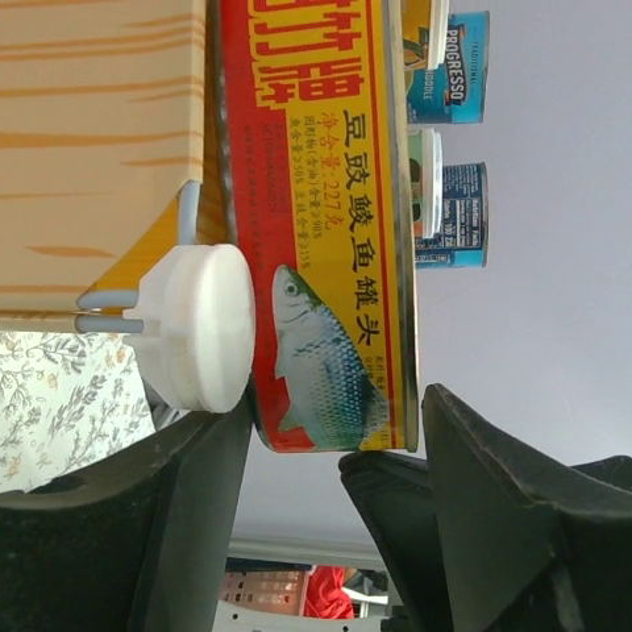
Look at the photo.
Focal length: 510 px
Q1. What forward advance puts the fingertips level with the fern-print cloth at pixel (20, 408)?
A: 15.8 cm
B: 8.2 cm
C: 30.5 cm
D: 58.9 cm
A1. A

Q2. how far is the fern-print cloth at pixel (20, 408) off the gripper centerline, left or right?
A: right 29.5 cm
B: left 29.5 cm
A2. B

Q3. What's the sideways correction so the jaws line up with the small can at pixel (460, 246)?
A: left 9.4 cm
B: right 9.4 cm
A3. B

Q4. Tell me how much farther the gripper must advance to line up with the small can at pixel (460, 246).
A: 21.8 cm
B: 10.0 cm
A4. A

